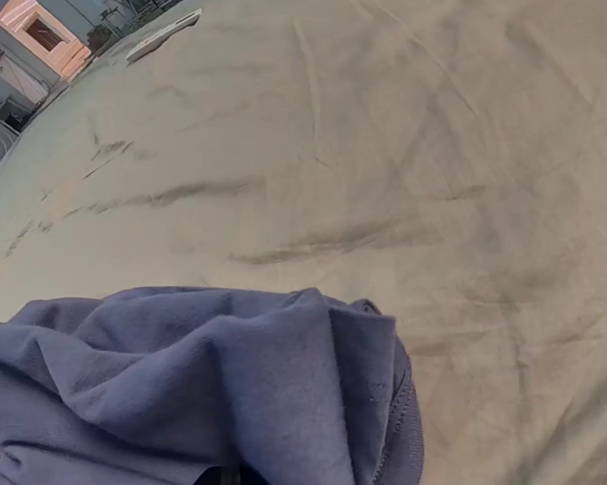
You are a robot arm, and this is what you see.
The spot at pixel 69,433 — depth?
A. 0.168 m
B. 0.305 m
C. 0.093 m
C
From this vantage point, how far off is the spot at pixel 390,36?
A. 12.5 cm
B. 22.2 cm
B
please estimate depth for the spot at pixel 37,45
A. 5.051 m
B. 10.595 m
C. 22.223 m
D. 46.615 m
A
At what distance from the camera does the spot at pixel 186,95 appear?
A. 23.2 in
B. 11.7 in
B
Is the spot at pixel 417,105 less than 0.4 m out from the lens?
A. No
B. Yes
B
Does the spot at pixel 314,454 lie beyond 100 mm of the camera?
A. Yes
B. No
B
